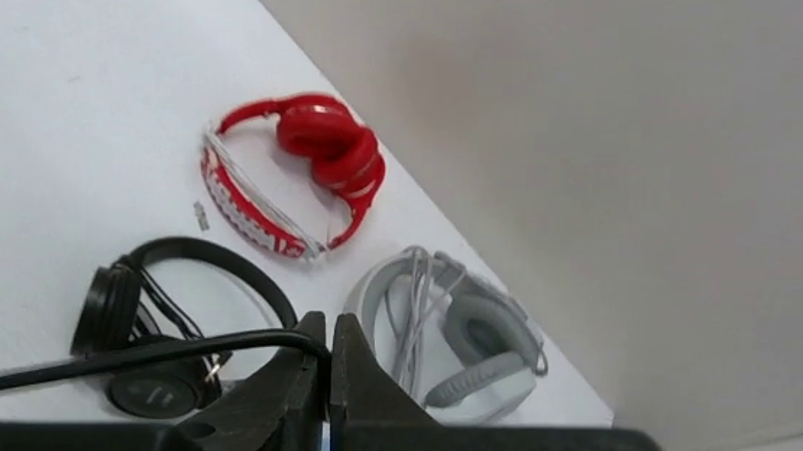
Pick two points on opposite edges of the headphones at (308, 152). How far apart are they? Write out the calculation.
Actual span ≈ 17.4 cm
Edge pixels: (234, 227), (349, 112)
Span in pixels = √((349 - 234)² + (227 - 112)²) = 163 px
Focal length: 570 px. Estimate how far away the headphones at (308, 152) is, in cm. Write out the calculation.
Depth = focal length × actual span / span in pixels = 570 × 17.4 / 163 = 60.8 cm
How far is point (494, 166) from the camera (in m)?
0.705
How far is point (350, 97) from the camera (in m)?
0.761
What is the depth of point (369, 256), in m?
0.653
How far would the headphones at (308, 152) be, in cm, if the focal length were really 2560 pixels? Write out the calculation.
Depth = focal length × actual span / span in pixels = 2560 × 17.4 / 163 = 273.3 cm
